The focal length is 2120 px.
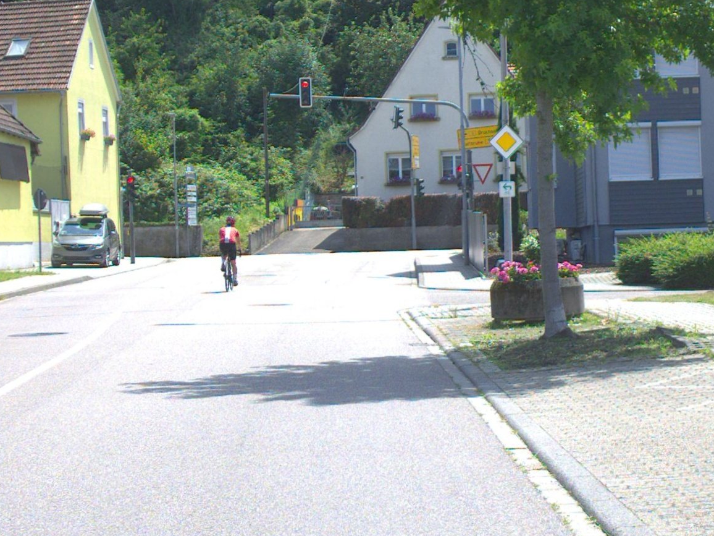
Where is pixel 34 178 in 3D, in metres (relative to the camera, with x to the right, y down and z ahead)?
(-10.18, -2.79, 66.64)

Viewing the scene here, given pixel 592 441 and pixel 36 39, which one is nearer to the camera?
pixel 592 441

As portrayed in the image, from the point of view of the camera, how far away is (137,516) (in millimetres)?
10961

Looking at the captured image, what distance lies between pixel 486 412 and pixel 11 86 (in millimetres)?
59994

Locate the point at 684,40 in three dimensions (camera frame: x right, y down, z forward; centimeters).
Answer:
(366, -252, 2366)

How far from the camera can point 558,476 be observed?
12.7m

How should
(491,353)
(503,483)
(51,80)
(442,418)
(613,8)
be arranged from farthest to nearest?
(51,80) → (491,353) → (613,8) → (442,418) → (503,483)

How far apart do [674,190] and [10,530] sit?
46.1 metres

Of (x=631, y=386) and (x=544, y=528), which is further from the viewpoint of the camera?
(x=631, y=386)

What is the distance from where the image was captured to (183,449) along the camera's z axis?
45.9 ft

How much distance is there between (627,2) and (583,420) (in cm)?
739

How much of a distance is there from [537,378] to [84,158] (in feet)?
186

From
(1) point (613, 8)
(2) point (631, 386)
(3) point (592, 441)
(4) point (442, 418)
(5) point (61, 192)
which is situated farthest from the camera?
(5) point (61, 192)

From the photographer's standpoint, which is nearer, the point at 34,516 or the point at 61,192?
the point at 34,516

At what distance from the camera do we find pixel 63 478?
41.1 ft

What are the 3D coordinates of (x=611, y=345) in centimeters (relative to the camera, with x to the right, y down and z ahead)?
(258, 78, 2142)

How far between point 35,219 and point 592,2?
47.4 metres

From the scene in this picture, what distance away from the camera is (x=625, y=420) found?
15.2 meters

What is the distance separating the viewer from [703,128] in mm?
55181

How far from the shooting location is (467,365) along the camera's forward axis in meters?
21.3

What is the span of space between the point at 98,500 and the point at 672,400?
6.20m

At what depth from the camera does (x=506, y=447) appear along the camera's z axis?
46.7 ft

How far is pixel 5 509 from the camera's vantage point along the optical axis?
11136mm
